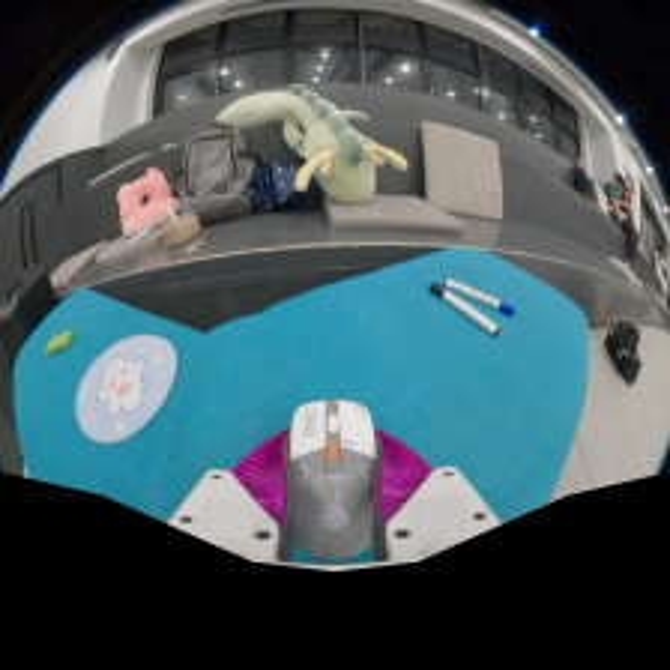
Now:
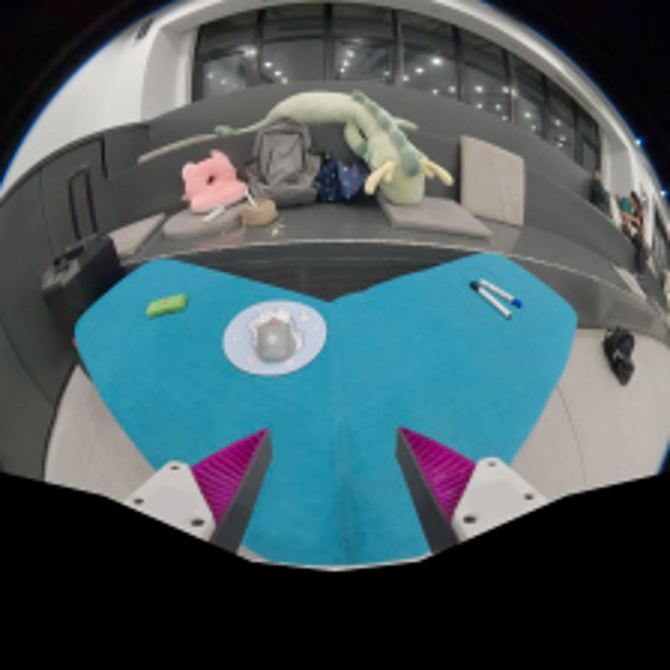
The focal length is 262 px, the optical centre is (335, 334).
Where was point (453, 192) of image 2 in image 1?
[415, 187]
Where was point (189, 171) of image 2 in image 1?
[124, 192]
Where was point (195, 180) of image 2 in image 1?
[129, 201]
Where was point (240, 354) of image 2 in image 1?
[86, 408]
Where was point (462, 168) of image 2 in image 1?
[424, 159]
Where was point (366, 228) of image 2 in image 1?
[297, 233]
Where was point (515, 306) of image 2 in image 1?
[504, 314]
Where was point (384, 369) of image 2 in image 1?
[236, 452]
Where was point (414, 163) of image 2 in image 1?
[355, 147]
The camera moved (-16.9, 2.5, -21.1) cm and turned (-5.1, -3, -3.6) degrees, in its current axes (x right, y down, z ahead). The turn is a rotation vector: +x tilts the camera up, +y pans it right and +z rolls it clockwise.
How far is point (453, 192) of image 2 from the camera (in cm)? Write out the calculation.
In image 1: (415, 187)
Lens distortion: too large to triangulate
Depth by eye ≈ 121.0 cm
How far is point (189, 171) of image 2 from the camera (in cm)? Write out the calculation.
In image 1: (124, 192)
Lens distortion: too large to triangulate
Depth by eye ≈ 91.3 cm
